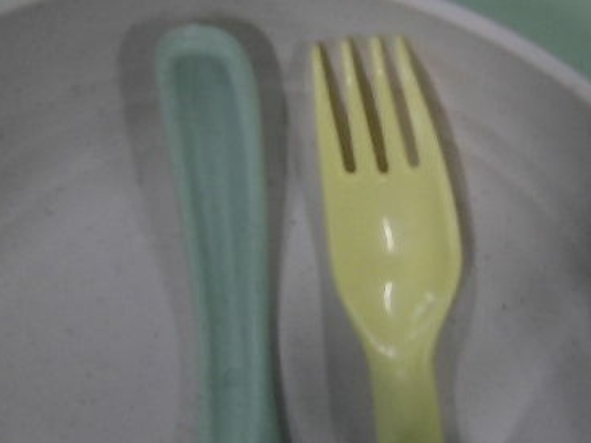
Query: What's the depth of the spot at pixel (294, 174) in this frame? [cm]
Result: around 14.4 centimetres
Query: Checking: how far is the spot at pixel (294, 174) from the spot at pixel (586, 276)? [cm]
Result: around 6.0 centimetres
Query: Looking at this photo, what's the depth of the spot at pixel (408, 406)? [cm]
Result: around 14.1 centimetres
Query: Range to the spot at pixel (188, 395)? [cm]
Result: around 15.3 centimetres
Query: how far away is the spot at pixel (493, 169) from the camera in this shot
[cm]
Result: around 13.9 centimetres
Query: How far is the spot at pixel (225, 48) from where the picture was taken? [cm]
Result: around 13.3 centimetres
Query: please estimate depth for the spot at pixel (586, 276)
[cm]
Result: around 14.0 centimetres
